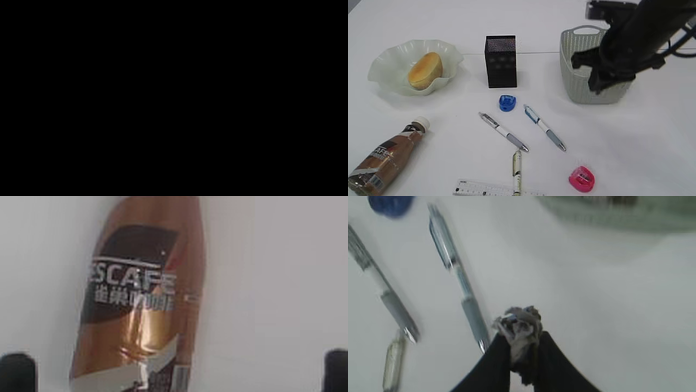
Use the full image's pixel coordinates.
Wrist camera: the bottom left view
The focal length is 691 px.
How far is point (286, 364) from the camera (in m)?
0.374
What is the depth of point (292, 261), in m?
0.380
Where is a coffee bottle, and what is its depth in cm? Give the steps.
Location: (143, 277)
Edges: (99, 238), (204, 256)
Apparent span = √((204 − 99)² + (256 − 238)²) = 107 px
Physical span ≈ 5.2 cm
Distance from the camera = focal length × physical span / apparent span = 691 × 5.2 / 107 = 33.6 cm
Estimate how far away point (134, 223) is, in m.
0.325
